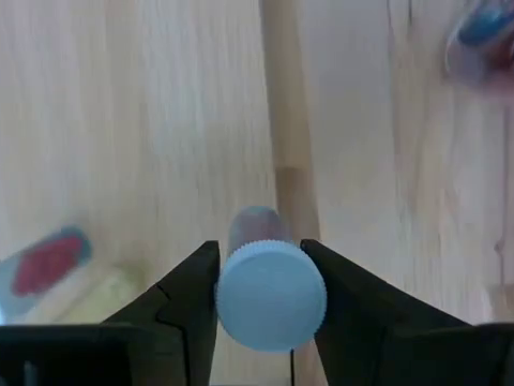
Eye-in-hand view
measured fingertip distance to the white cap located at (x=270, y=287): 33 millimetres.
